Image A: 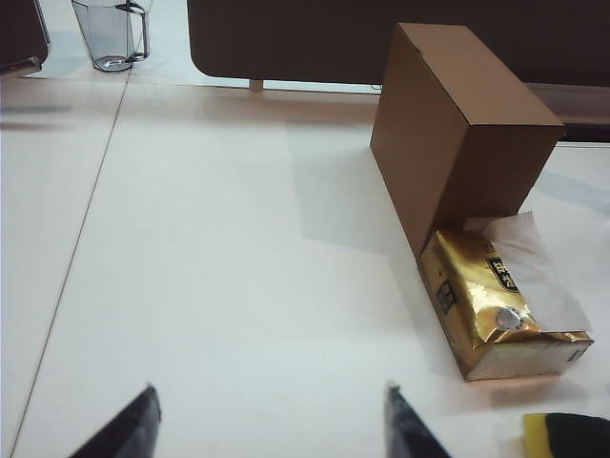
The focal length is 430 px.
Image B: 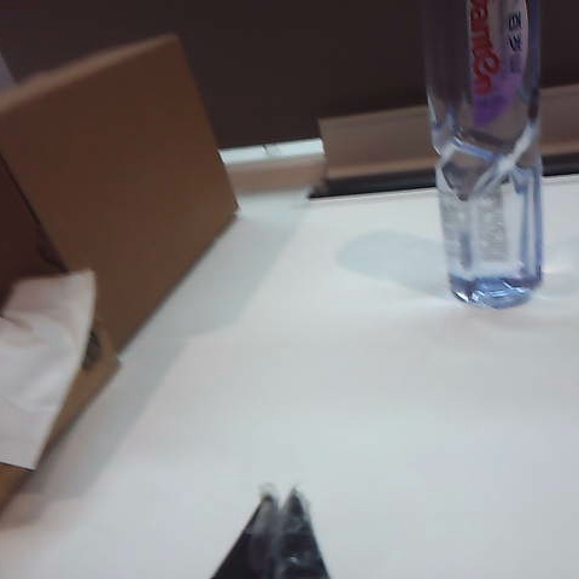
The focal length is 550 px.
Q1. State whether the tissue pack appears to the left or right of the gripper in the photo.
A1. Left.

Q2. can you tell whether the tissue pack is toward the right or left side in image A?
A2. Right.

